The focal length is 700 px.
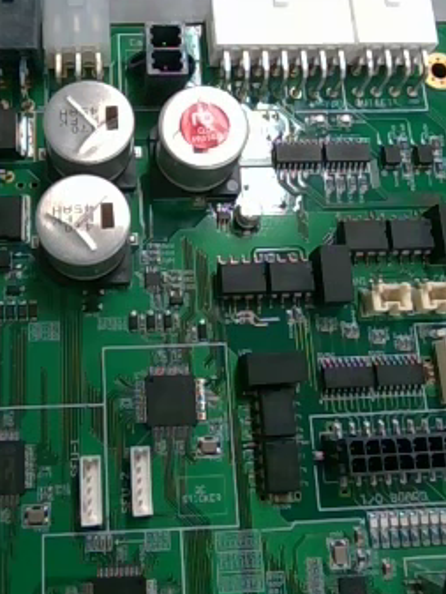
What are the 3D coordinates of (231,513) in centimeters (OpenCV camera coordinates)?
(0.1, 4.1, 13.7)

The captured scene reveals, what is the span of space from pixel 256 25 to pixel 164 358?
0.073 metres

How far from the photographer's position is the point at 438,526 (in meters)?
0.142

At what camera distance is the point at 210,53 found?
0.485 feet

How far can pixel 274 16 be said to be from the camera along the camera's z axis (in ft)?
0.479

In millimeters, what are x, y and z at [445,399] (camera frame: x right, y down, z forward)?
(43, 20, 144)

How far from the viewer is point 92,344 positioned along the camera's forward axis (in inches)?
5.41

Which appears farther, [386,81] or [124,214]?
[386,81]

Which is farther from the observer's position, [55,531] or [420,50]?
[420,50]

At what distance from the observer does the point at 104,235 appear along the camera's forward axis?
4.91 inches

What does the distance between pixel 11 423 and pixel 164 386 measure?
0.100 ft

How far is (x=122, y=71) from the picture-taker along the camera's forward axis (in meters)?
0.149

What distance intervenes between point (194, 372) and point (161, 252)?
0.083 feet

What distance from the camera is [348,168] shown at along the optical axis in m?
0.152

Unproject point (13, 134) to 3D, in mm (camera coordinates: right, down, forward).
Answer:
(-43, -34, 138)

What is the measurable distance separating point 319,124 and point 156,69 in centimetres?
3.9

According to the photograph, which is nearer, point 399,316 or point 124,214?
point 124,214

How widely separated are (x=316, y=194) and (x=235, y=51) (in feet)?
0.116

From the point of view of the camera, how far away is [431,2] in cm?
16.4

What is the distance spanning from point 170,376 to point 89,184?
41 millimetres

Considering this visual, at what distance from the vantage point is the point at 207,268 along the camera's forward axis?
14.4cm
